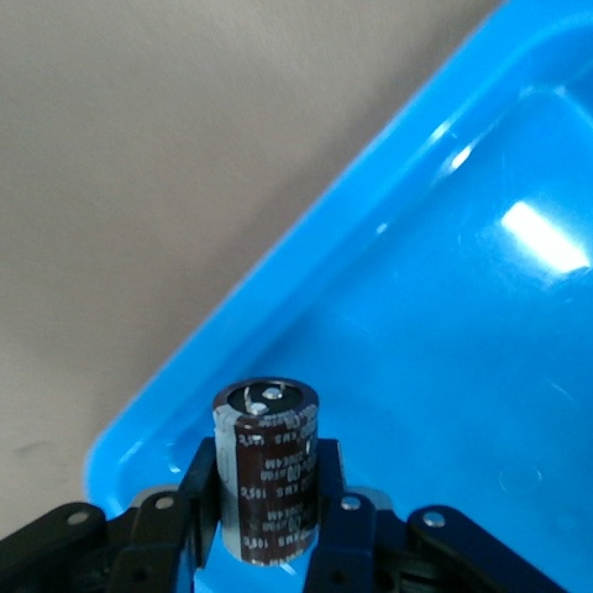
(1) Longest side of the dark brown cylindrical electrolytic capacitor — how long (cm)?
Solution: 5.2 cm.
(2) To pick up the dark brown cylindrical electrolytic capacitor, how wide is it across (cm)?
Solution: 2.8 cm.
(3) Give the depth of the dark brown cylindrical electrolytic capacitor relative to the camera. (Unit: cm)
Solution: 12.8 cm.
